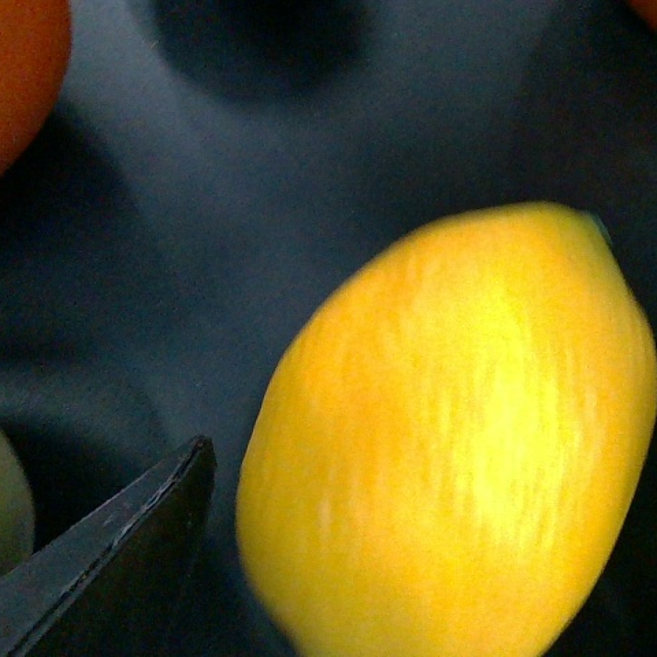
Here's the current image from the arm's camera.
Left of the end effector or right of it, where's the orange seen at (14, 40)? Left.
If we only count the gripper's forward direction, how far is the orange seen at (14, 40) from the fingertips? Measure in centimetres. 3.7 centimetres.
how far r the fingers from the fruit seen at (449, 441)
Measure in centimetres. 3.0 centimetres.
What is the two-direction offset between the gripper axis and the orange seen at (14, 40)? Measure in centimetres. Left: 7.9 centimetres / up: 6.7 centimetres.
